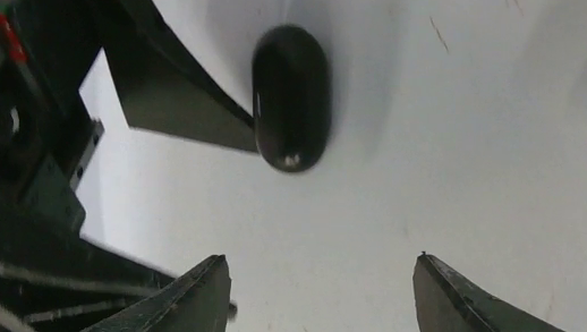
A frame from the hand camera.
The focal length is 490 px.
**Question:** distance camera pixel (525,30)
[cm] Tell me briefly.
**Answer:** Roughly 15.6cm from the viewpoint.

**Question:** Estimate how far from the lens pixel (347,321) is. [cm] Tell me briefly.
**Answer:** The depth is 25.3cm.

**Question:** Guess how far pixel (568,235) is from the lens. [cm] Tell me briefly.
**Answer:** 15.8cm.

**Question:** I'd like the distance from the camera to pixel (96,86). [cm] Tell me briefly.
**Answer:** Around 41.9cm.

